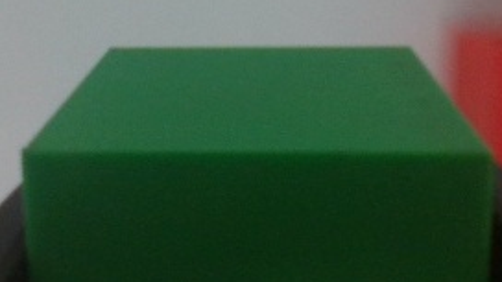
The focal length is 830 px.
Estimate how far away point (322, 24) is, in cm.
25.9
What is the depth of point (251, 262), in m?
0.091
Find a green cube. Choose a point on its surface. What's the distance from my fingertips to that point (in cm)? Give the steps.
Where the fingertips would meet: at (248, 236), depth: about 11.9 cm
Green cube: at (261, 177), depth: about 9.0 cm
Forward = object depth - fingertip depth = 9.0 - 11.9 = -2.9 cm
Right of the fingertips: about 0.0 cm
Down from the fingertips: about -1.4 cm
Straight-line distance = sqrt(forward^2 + right^2 + down^2) = sqrt((-2.9)^2 + 0.0^2 + (-1.4)^2) = 3.2 cm
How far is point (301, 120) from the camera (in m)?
0.102
